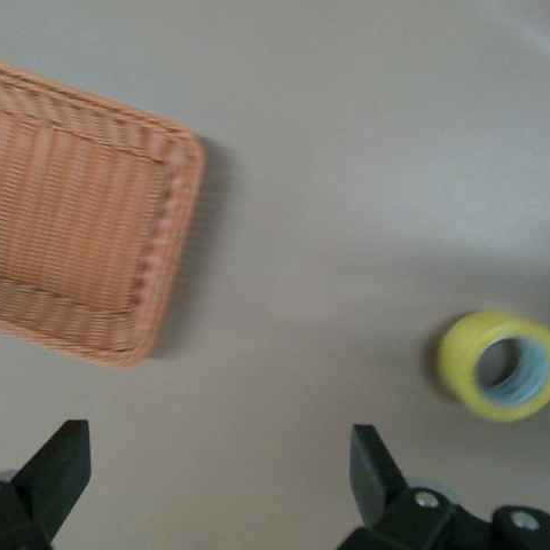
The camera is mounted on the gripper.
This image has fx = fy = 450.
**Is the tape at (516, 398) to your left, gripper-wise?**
No

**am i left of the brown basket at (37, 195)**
No

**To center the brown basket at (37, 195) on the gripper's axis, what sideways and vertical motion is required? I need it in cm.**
21.7 cm to the left; 12.5 cm up

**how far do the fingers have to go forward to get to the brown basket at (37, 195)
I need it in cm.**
Around 32.2 cm

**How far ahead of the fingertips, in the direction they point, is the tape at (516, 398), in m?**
Around 0.307 m

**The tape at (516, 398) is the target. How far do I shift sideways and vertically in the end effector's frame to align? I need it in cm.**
30.0 cm to the right; 9.3 cm down

